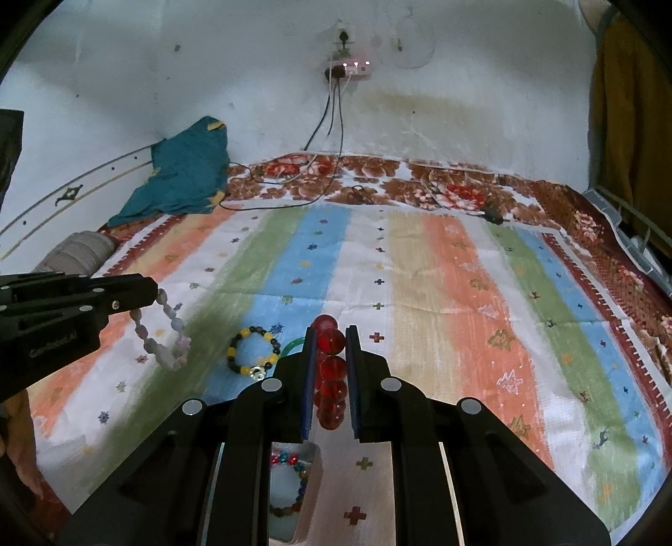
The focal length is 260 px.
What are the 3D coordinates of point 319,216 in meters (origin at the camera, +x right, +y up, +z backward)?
(-0.041, 0.152, -0.666)

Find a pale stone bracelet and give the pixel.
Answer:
[162,336]

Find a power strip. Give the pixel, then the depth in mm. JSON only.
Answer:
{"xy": [351, 69], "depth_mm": 698}

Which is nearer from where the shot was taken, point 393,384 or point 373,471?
point 393,384

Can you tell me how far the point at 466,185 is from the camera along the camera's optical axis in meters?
0.78

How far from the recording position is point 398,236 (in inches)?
22.89

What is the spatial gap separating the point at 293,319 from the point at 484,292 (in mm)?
330

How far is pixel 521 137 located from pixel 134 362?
4.383 feet

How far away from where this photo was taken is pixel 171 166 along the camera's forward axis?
0.82m

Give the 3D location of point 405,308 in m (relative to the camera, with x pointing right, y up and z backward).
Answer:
(0.105, -0.052, -0.378)

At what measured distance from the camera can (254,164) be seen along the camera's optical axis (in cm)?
98.1

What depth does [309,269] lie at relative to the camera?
48.0 cm

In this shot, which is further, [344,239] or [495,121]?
[495,121]

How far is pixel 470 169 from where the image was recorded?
33.72 inches

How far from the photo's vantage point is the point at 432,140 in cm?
85.0

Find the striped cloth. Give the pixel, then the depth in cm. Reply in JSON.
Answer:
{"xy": [420, 294], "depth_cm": 40.8}

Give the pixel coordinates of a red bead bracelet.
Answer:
[332,370]

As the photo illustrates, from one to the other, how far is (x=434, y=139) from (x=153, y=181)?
42.42 inches

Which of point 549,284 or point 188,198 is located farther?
point 188,198

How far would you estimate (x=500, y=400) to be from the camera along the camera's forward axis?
0.24m

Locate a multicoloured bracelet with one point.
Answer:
(294, 483)

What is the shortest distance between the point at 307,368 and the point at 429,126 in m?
1.01
